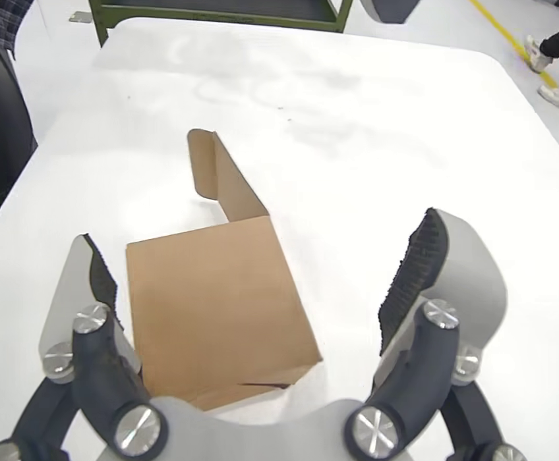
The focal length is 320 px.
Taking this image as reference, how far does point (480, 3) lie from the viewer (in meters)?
2.84

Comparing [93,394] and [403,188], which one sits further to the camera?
[403,188]

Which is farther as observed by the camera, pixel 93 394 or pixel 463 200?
pixel 463 200

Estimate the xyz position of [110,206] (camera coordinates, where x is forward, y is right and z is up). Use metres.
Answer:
(0.268, -0.149, 0.021)

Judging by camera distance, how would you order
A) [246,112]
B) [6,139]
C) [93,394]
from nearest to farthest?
[93,394]
[246,112]
[6,139]

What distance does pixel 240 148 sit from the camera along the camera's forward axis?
1.052 ft

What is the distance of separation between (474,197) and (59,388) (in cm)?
35.8

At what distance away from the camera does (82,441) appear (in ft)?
0.59

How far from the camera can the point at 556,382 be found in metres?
0.23

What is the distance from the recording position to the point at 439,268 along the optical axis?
87 mm

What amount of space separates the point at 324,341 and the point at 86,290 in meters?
0.17

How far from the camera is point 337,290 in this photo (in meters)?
0.25

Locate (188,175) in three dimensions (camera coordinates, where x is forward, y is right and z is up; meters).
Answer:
(0.295, -0.088, 0.052)

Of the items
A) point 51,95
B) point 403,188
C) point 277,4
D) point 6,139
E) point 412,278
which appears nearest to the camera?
point 412,278

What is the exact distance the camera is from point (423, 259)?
0.309 ft

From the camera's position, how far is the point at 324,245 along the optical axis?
269mm

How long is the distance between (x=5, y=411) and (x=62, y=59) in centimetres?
191.0

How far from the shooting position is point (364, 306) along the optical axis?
0.24 m

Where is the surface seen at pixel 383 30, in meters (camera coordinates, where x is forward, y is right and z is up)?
(2.226, 0.757, 1.476)

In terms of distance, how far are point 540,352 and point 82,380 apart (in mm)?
304

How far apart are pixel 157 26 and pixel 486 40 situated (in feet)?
9.57

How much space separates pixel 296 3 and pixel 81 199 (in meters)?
1.01
